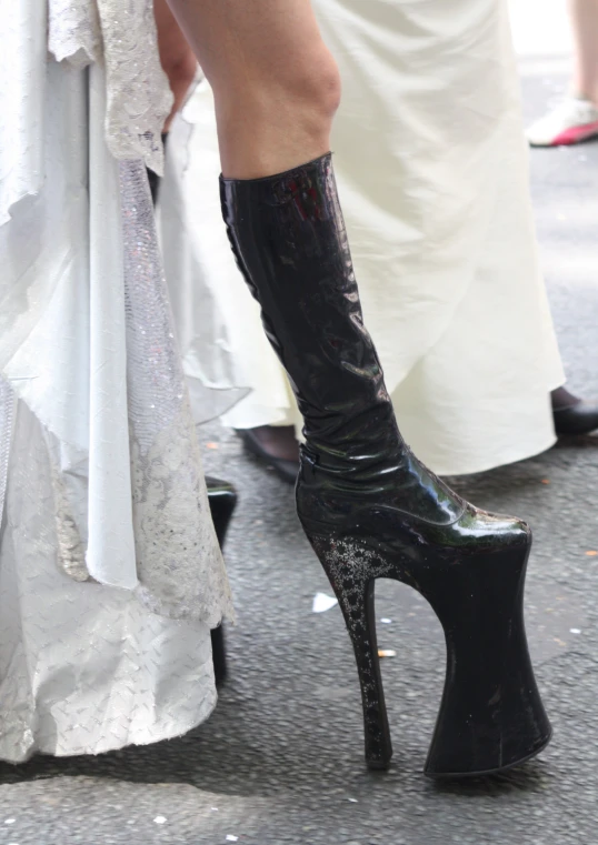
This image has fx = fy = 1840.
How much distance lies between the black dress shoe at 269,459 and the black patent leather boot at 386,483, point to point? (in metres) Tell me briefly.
Around 0.83 meters.
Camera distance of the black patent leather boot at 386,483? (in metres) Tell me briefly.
The black patent leather boot at 386,483 sits about 1.72 meters away.
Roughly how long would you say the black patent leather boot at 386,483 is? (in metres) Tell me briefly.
Roughly 0.60 meters at its longest.
